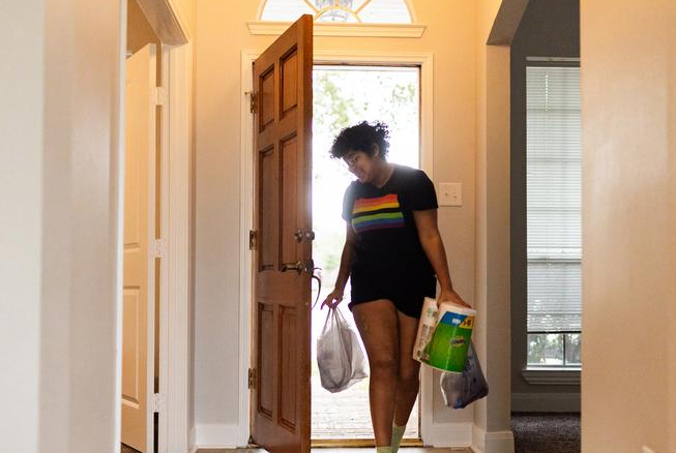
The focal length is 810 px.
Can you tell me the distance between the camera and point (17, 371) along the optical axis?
65.2 inches

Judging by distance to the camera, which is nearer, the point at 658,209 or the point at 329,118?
the point at 658,209

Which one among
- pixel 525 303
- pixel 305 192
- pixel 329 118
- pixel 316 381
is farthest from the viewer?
pixel 329 118

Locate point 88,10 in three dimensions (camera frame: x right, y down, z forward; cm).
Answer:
(-64, -55, 209)

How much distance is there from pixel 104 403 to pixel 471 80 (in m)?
2.71

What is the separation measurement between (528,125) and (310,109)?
2.20 meters

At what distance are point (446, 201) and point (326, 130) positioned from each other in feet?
17.7

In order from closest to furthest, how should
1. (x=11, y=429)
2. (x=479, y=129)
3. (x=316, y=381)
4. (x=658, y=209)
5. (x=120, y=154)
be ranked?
1. (x=11, y=429)
2. (x=658, y=209)
3. (x=120, y=154)
4. (x=479, y=129)
5. (x=316, y=381)

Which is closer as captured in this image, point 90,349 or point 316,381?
point 90,349

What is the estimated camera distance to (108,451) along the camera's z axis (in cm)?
233

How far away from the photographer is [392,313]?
353 cm

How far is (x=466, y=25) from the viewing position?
4269 millimetres

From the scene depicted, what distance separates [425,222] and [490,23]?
111 centimetres

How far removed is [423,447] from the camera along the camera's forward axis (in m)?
4.12

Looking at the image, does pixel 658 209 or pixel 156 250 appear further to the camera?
pixel 156 250

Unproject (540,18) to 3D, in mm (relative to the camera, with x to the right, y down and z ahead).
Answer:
(1306, -1341, 5238)

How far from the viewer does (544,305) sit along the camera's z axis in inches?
203

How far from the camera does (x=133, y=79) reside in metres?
4.04

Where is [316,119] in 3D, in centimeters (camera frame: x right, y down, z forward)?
(-24, -121, 919)

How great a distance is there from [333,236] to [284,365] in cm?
676

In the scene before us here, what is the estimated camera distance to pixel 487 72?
402 cm

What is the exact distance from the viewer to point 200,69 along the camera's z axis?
4.19m

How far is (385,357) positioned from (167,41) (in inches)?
70.1
